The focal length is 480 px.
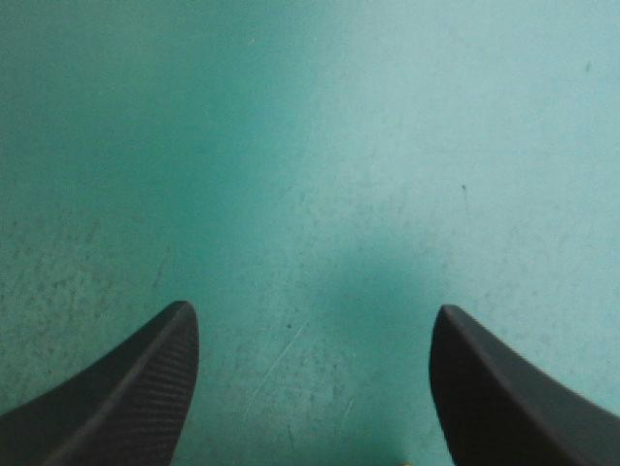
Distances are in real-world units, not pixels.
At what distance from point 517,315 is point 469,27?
0.500 ft

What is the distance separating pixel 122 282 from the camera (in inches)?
10.85

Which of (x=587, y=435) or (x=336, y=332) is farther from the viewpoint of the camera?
(x=336, y=332)

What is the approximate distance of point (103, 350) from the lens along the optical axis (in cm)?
27.5

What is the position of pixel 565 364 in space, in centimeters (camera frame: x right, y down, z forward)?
(12.3, 6.3, 23.7)

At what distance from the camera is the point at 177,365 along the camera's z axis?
10.7 cm

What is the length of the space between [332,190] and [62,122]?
0.169 meters

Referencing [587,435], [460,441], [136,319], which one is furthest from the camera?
[136,319]

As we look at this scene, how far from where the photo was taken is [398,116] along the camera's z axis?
10.13 inches

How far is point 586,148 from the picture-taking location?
0.242m

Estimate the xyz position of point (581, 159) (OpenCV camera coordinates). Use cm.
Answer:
(13.6, -3.7, 24.2)

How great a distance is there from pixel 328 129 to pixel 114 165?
0.419 feet

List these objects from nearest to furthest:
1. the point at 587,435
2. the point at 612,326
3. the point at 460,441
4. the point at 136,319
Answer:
the point at 587,435 → the point at 460,441 → the point at 612,326 → the point at 136,319

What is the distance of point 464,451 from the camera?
10.3cm

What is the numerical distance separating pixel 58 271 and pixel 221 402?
0.121 m

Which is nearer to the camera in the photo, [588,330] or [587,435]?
[587,435]

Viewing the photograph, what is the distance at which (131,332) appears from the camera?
0.896ft

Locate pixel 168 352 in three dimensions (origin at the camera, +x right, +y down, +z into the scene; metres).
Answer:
(-0.029, 0.025, 0.101)

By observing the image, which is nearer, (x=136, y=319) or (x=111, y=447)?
(x=111, y=447)

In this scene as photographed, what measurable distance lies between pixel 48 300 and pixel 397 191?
0.686ft

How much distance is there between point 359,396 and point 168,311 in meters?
0.165

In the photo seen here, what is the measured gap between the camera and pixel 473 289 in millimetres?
246

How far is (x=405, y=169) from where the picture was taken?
0.255m
